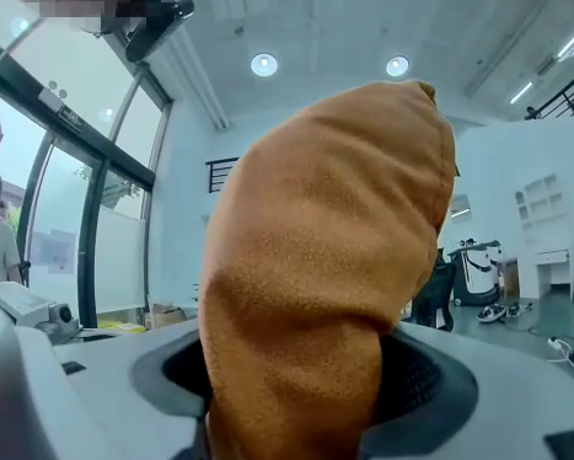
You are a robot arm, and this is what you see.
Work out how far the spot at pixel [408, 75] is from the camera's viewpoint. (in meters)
3.690 meters

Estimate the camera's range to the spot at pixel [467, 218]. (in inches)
191.4 inches

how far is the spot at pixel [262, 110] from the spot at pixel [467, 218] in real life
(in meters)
7.504 meters

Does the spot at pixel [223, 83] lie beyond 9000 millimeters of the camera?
no

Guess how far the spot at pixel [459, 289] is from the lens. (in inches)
94.9 inches

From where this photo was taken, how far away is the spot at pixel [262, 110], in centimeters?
409.6 centimeters

